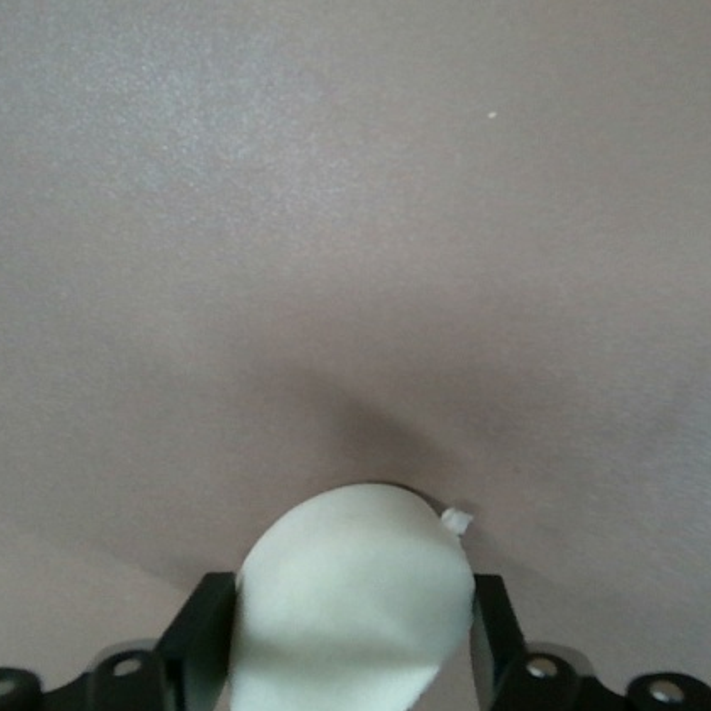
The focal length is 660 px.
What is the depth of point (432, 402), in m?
0.162
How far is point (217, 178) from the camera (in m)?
0.154
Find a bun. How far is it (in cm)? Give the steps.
Pixel: (344, 630)
Endpoints: (250, 549), (426, 688)
Apparent size = √((426 − 250)² + (688 − 549)²) = 224 px
True size ≈ 4.9 cm
Depth = focal length × true size ÷ apparent size = 660 × 4.9 ÷ 224 = 14.4 cm
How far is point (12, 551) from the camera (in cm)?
17.2
